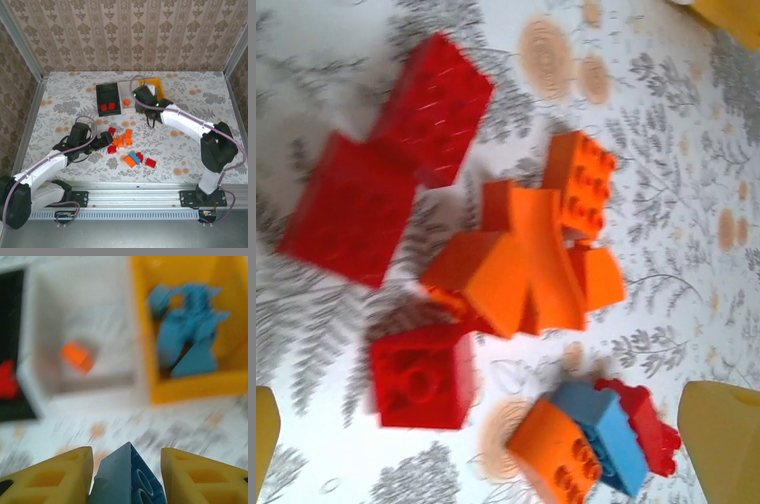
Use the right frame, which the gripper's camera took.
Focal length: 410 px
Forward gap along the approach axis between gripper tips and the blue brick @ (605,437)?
0.071 m

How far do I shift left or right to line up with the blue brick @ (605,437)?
right: 0.064 m

